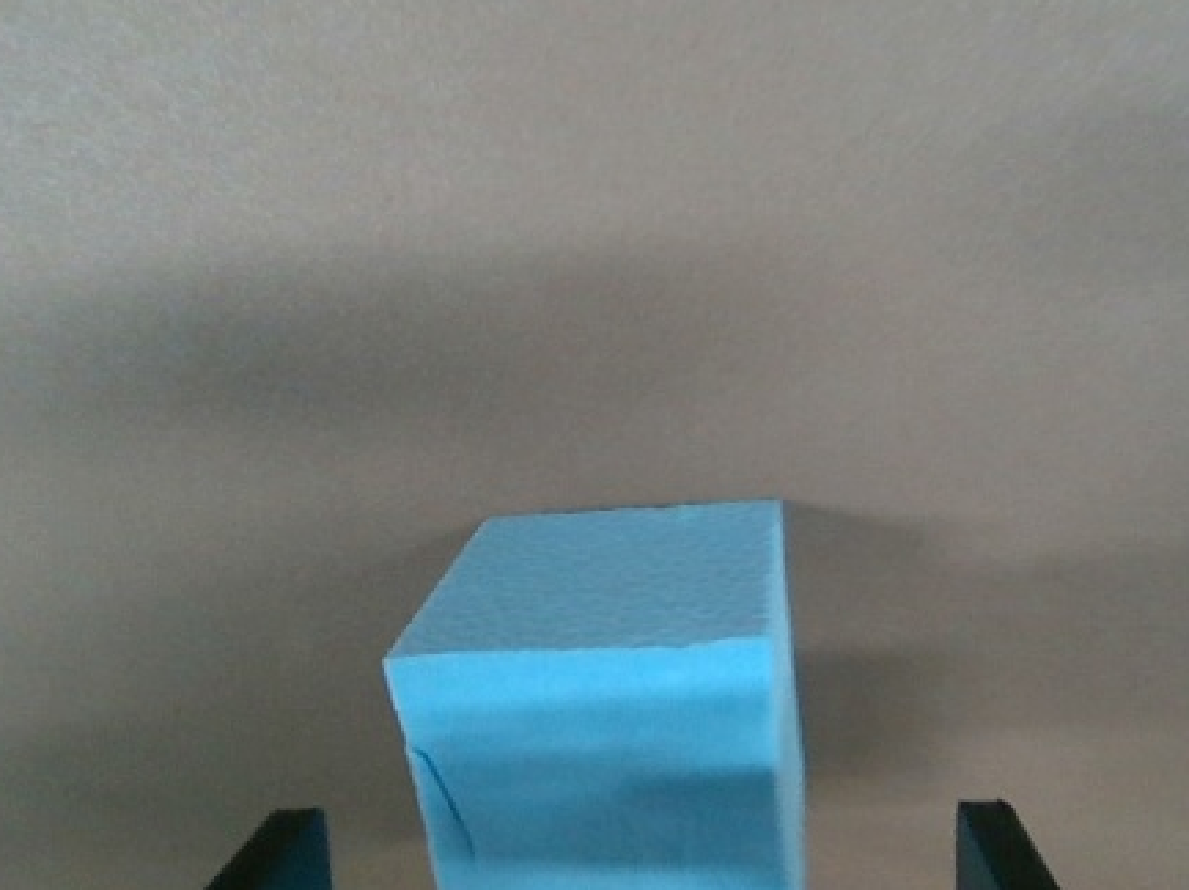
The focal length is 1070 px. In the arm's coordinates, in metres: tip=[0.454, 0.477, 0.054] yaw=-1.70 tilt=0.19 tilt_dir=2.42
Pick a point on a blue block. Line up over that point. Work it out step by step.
Blue block: pixel (610, 745)
Spot straight below the gripper: (645, 825)
Error right in the picture ≈ -0.002 m
Error up in the picture ≈ 0.021 m
Picture right, in the arm's axes = (cos(yaw), sin(yaw)) = (cos(-1.70), sin(-1.70)) = (-0.129, -0.992)
Picture up, in the arm's axes = (-sin(yaw), cos(yaw)) = (0.992, -0.129)
Move = error right × picture right + error up × picture up = -0.002 × (-0.129, -0.992) + 0.021 × (0.992, -0.129) = (0.021, -0.001) m
New position = tip + move = (0.454, 0.477) + (0.021, -0.001) = (0.475, 0.476) m
Length of the move = √(0.021² + (-0.001)²) = 0.021 m
Already lined up (within 0.02 m)? 0.021 ≥ 0.02, so no
